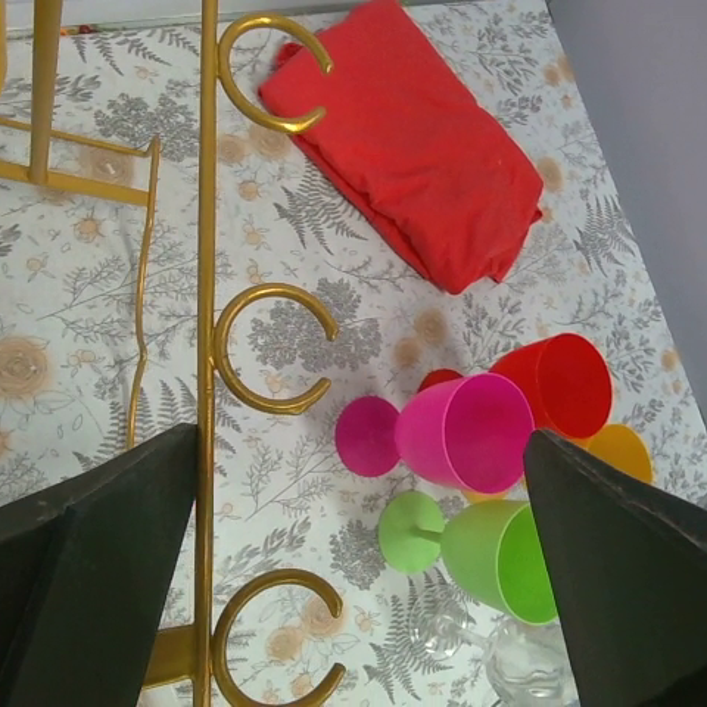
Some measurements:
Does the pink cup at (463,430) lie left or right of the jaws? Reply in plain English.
Compared with the jaws, the pink cup at (463,430) is off to the right.
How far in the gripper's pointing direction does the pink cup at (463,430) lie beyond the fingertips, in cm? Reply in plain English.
In the pointing direction, the distance still to close between the jaws and the pink cup at (463,430) is 16.8 centimeters.
